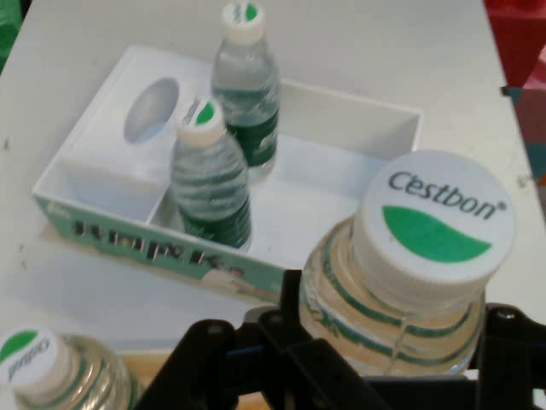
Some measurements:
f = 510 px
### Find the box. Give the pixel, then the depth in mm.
(x=111, y=162), 455 mm

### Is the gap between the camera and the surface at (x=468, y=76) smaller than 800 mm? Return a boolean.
True

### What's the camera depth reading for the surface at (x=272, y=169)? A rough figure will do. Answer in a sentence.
Along the camera's viewing axis, the surface at (x=272, y=169) is 536 mm out.

